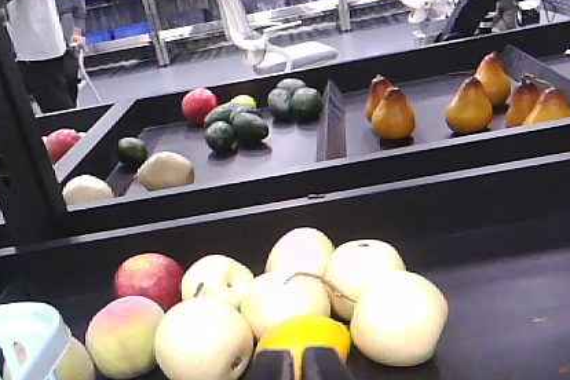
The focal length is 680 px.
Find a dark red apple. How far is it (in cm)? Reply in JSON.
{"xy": [198, 101], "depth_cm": 149.3}
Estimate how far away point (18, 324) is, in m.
0.478
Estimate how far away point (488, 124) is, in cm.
113.4
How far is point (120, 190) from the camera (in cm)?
119.7
